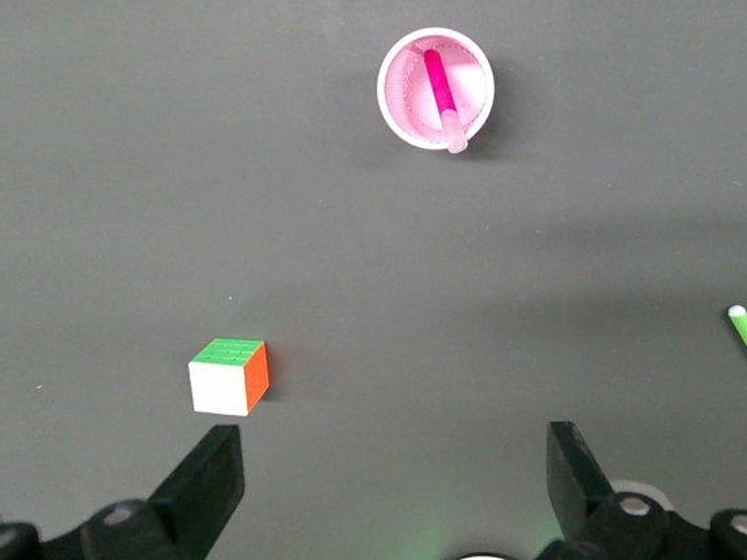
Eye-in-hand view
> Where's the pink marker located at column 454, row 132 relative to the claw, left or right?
right
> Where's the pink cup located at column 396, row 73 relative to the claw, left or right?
left
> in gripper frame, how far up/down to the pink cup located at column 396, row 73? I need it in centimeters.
up: 19.2 centimeters
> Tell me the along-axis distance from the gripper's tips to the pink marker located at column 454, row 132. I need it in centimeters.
24.9 centimeters
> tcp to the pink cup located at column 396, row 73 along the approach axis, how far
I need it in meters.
0.292 meters
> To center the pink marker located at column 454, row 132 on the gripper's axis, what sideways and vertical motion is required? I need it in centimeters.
right: 2.9 centimeters, up: 13.8 centimeters
